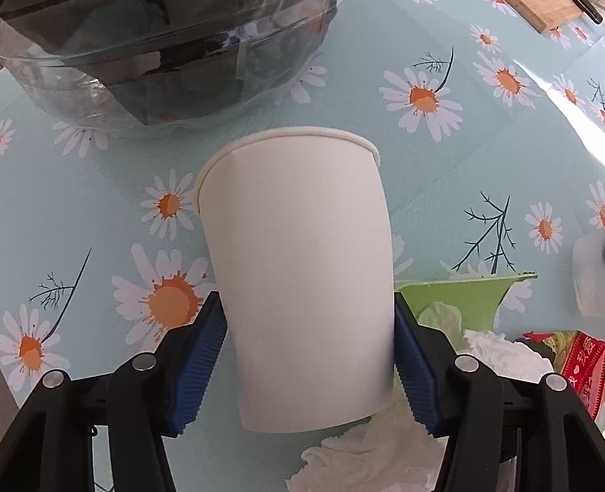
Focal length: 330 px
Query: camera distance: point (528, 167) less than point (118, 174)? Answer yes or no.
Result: no
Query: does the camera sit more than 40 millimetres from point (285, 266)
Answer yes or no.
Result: yes
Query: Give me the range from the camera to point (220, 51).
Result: 105 millimetres
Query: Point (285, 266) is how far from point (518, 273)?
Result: 170 millimetres
